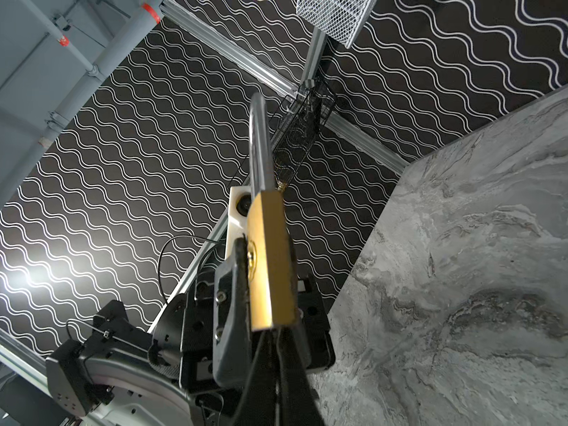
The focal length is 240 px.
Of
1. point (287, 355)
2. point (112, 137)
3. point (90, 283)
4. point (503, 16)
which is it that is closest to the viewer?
point (287, 355)

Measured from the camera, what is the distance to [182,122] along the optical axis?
74.0cm

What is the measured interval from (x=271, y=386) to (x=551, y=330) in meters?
0.299

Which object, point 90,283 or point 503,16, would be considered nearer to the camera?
point 503,16

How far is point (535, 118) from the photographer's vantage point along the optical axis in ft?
1.242

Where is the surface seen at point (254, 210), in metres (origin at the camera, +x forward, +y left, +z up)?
(0.097, 0.013, 0.001)

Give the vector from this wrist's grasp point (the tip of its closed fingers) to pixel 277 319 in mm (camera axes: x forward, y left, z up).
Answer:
(-22, -2, 18)

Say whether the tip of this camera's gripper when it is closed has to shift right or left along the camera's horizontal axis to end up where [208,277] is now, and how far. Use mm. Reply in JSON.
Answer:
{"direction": "left", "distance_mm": 52}

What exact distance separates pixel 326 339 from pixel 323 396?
0.424m

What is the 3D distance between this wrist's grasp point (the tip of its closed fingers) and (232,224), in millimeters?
125

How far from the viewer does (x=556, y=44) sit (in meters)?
0.360

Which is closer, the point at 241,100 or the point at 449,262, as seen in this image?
the point at 449,262

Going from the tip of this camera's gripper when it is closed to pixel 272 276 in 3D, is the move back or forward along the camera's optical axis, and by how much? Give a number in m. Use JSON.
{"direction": "back", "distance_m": 0.018}

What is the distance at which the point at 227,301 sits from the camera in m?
0.152

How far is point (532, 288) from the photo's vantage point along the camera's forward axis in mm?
259

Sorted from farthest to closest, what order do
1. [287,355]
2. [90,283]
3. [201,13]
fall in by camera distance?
[201,13] > [90,283] > [287,355]

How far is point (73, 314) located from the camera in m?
0.649

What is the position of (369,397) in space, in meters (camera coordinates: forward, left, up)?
(0.378, -0.130, -0.266)

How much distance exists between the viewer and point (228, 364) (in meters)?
0.129

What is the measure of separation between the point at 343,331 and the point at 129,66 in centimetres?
95.5

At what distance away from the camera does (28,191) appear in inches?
26.07

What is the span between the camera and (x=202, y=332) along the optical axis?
0.522ft

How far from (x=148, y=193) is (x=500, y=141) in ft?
2.738

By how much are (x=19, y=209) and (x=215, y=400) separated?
0.826m

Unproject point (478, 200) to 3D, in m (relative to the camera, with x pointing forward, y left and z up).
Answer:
(0.395, -0.314, 0.020)

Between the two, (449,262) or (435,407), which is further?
(449,262)

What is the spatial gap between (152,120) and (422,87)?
2.454 feet
